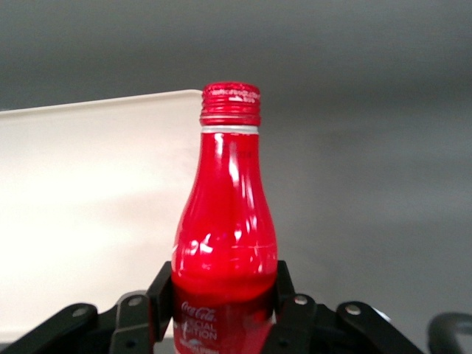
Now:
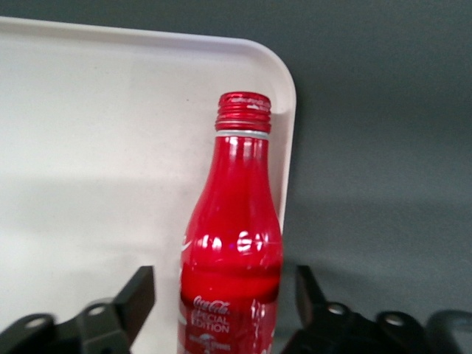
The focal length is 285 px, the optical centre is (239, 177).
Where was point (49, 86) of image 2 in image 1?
[89, 135]
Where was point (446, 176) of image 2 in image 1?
[330, 142]
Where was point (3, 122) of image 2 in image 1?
[69, 160]
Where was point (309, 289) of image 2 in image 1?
on the gripper
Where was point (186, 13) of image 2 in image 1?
[156, 76]
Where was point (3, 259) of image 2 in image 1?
[86, 236]
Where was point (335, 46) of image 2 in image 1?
[247, 78]
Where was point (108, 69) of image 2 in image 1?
[119, 118]
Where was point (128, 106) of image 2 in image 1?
[135, 137]
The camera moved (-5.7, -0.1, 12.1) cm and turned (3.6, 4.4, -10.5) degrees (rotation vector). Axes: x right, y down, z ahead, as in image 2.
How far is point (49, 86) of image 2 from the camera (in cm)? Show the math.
In image 1: (89, 135)
Lens distortion: small
Without the rotation = (89, 135) rotated by (-3.6, -4.4, 10.5) degrees = (71, 122)
Parallax in y = 122 - 86 = 36 px
Pixels from centre = 122 - 177 = -55 px
Depth = (focal length × move down - pixels from centre × move ahead) / parallax = (285 × (-0.1) - (-55) × 12.1) / 36 = (-28.5 - (-665.5)) / 36 = 637 / 36 = 17.7 cm
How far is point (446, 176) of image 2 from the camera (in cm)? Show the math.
In image 1: (330, 142)
Lens distortion: small
Without the rotation = (330, 142) rotated by (-3.6, -4.4, 10.5) degrees = (309, 175)
Parallax in x = 309 - 446 = -137 px
Pixels from centre = 309 - 239 = 70 px
Depth = (focal length × move right - pixels from centre × move ahead) / parallax = (285 × (-5.7) - 70 × 12.1) / (-137) = (-1624.5 - 847) / (-137) = -2471.5 / (-137) = 18.0 cm
